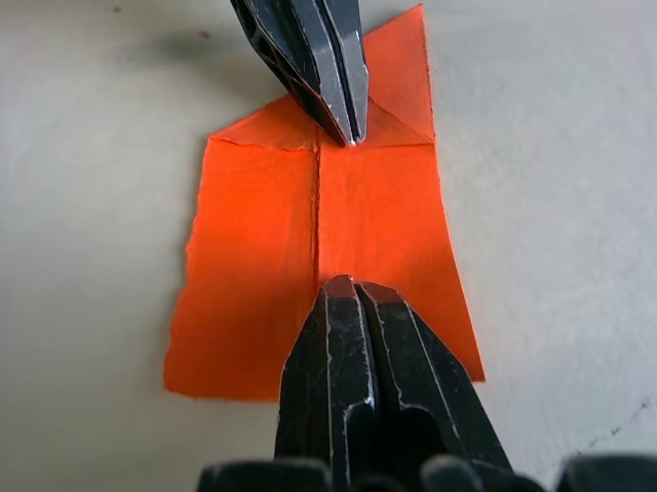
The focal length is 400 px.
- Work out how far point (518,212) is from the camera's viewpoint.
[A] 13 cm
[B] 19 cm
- A
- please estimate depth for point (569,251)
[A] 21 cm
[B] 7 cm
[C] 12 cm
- C
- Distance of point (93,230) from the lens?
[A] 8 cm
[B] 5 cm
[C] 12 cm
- C
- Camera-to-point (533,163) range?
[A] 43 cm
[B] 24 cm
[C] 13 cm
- C
